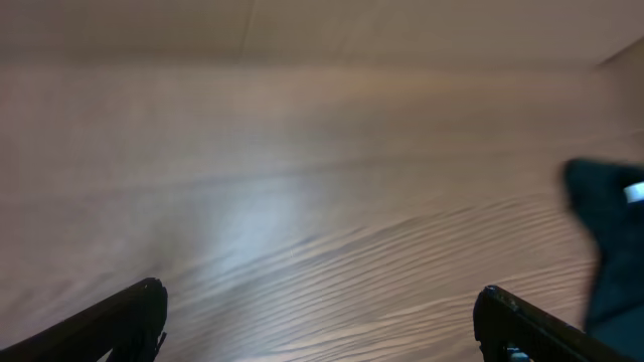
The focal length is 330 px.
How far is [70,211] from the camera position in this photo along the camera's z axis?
344 mm

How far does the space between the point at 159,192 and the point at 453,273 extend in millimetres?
414

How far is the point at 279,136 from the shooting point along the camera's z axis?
443 millimetres

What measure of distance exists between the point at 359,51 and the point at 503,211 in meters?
0.352

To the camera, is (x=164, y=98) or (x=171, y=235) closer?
(x=171, y=235)

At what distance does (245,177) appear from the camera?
0.414 meters

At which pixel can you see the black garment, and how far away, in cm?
(604, 241), 60.6 cm

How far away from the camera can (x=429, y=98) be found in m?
0.549

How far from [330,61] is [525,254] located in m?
0.446

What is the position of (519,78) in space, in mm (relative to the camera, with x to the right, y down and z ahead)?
(388, -204, 640)

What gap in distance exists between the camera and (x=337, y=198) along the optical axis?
0.449 meters

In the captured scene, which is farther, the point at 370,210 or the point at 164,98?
the point at 370,210

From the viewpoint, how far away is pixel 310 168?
44.7 cm

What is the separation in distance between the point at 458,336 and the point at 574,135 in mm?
487

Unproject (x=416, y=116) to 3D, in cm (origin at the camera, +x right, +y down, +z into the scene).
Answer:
(15.1, -10.7, 53.0)

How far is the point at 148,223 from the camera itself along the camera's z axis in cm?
36.5

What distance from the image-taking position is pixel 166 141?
1.290ft

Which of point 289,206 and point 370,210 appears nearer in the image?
point 289,206
